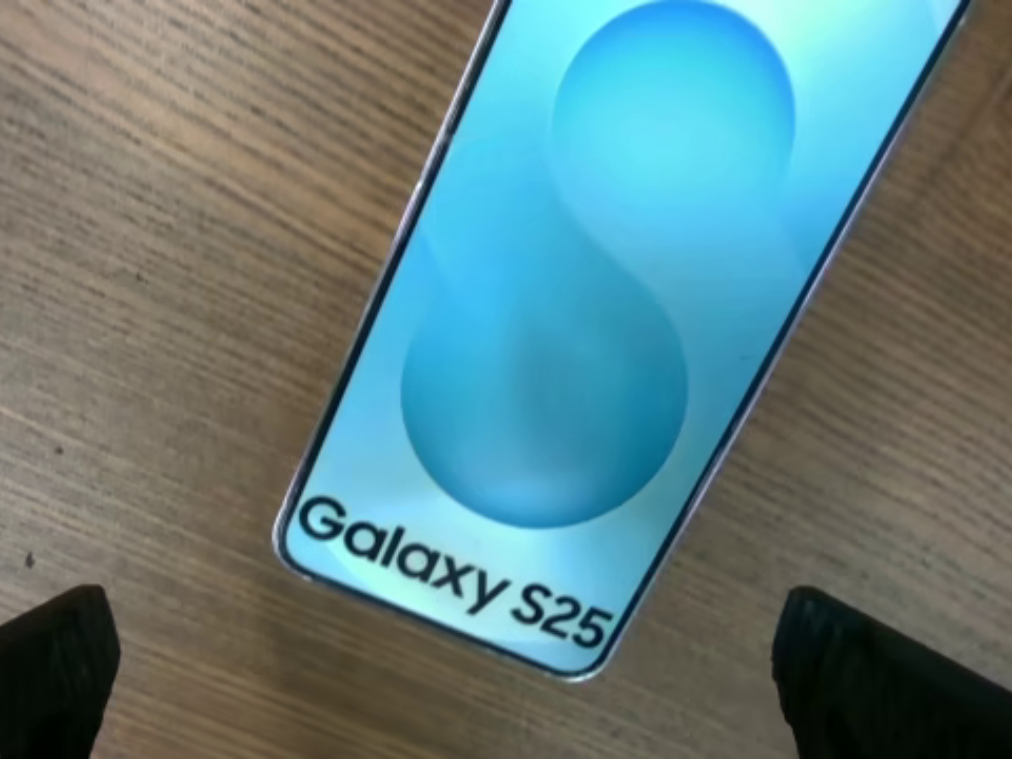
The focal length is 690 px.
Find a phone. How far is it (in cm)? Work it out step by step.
Pixel: (667, 135)
Edges: (425, 174), (773, 363)
Apparent size = √((773 - 425)² + (363 - 174)²) = 396 px
Physical size ≈ 7.2 cm
Depth = focal length · physical size / apparent size = 690 · 7.2 / 396 = 12.5 cm
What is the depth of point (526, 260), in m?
0.118
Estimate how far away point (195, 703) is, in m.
0.145
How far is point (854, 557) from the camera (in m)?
0.141
